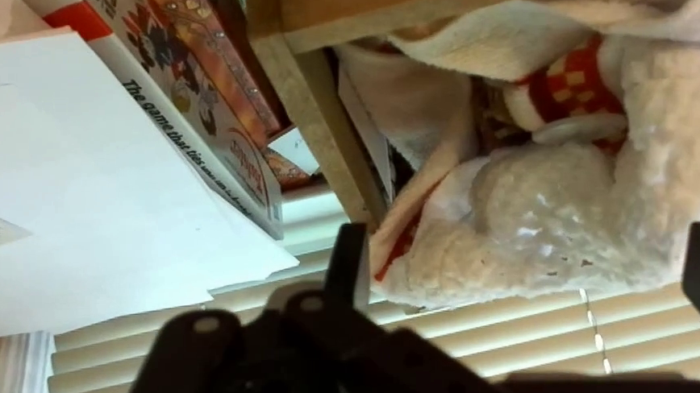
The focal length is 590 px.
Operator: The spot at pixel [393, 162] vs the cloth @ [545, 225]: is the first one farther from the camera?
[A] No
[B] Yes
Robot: B
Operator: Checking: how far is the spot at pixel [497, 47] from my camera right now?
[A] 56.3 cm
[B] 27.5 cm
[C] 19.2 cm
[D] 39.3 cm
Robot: C
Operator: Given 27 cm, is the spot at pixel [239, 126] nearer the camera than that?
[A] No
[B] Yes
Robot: A
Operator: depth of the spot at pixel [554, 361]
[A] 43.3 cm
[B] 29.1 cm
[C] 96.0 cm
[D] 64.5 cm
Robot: A
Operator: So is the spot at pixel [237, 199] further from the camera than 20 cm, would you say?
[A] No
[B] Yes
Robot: B
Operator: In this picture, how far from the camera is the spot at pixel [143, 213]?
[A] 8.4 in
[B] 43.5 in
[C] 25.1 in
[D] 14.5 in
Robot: D
